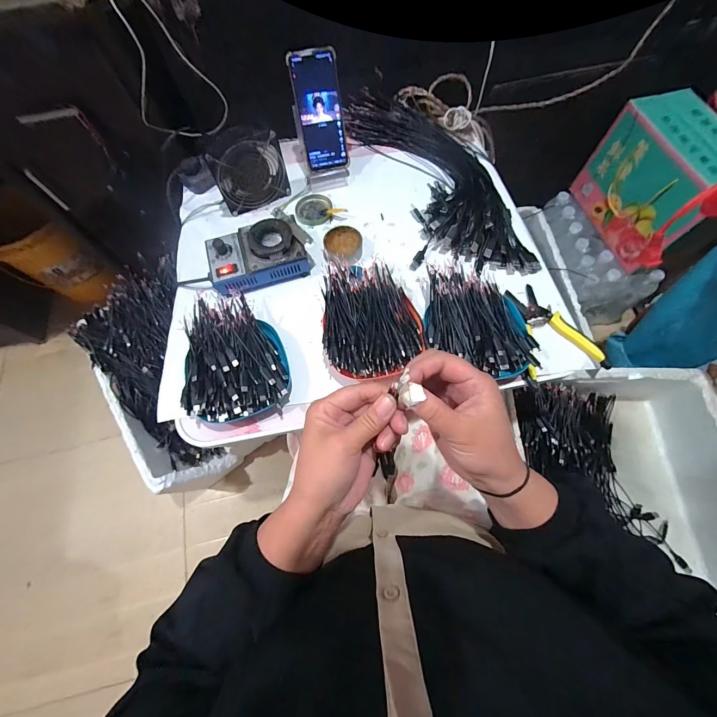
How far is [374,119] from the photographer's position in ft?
2.070

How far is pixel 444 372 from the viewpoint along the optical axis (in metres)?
0.256

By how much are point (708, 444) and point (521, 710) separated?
0.769 m

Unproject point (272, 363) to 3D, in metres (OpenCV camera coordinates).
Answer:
(-0.119, 0.006, 0.436)

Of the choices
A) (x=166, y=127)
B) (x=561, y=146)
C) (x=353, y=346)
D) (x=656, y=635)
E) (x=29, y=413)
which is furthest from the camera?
(x=29, y=413)

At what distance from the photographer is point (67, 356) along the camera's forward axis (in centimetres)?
98.6

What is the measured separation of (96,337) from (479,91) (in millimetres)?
983

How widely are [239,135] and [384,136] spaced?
11.71 inches

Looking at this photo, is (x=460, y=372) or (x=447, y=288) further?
(x=447, y=288)

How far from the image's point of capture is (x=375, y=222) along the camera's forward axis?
0.565 metres

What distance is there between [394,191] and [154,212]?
54.4 cm

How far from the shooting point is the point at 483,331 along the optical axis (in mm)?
424

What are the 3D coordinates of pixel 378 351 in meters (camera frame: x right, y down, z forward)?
(0.026, -0.009, 0.408)

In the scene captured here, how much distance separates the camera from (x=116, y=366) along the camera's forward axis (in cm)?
77.0

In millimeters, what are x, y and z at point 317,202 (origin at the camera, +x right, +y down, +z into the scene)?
(-75, -287, 582)

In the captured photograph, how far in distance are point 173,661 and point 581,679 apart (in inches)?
10.53

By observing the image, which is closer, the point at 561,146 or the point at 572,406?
the point at 572,406

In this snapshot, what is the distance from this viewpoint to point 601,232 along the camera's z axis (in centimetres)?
86.2

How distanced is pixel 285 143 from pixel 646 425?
1035 millimetres

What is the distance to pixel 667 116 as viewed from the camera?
2.246 ft

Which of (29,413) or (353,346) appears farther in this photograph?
(29,413)

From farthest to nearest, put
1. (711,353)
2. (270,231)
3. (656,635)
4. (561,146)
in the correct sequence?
1. (561,146)
2. (711,353)
3. (270,231)
4. (656,635)

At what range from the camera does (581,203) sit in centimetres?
89.6
